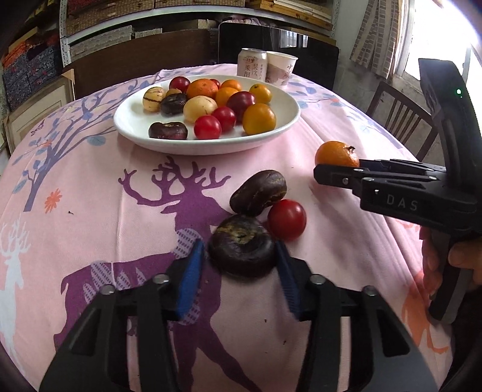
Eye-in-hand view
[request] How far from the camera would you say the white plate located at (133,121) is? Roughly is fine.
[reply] 20 cm
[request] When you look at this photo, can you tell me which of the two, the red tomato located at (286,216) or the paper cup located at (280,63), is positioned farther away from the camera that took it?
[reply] the paper cup
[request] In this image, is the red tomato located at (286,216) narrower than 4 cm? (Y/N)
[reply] Y
